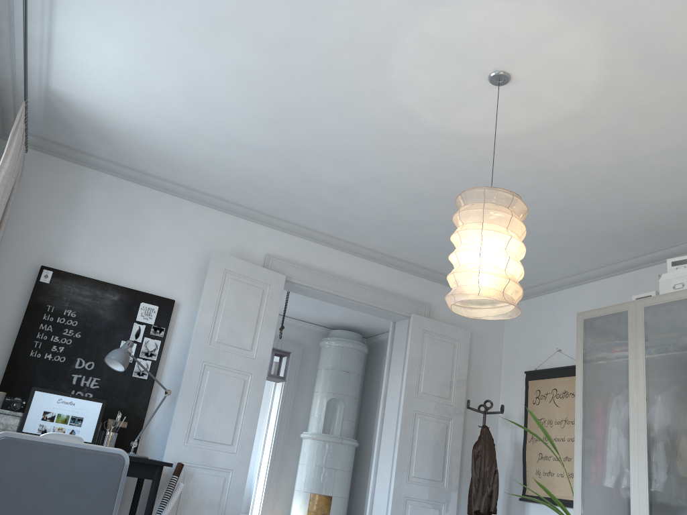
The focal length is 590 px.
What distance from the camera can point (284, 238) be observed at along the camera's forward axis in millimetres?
5144

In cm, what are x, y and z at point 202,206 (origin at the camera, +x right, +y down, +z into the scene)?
(-115, -50, 487)

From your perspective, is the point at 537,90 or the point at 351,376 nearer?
the point at 537,90

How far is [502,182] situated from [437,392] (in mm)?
2220

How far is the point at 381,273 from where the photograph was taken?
5.52 m

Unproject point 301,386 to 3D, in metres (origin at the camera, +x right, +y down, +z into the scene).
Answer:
(-0.57, 1.62, 8.13)

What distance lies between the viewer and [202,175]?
452 cm

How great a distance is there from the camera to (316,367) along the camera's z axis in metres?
8.30

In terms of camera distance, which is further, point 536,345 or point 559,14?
point 536,345

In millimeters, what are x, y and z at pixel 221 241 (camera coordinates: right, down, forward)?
(-1003, -224, 4873)

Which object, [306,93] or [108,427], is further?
[108,427]

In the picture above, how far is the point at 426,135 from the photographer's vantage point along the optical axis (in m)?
3.57

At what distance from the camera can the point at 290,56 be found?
309cm

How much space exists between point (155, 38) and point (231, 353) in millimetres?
2356

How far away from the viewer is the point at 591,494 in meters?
6.05

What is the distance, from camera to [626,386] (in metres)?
6.59

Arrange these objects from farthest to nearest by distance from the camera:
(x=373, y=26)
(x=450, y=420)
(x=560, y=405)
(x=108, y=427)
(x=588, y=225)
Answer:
1. (x=450, y=420)
2. (x=560, y=405)
3. (x=588, y=225)
4. (x=108, y=427)
5. (x=373, y=26)

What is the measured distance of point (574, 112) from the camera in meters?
3.17

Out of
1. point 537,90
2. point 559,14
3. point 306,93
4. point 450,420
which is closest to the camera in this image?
point 559,14

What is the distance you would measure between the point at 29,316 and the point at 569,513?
3973 mm

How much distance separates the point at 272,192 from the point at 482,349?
2.66 m

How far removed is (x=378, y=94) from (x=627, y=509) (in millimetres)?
5026

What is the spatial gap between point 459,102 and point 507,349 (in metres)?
3.32
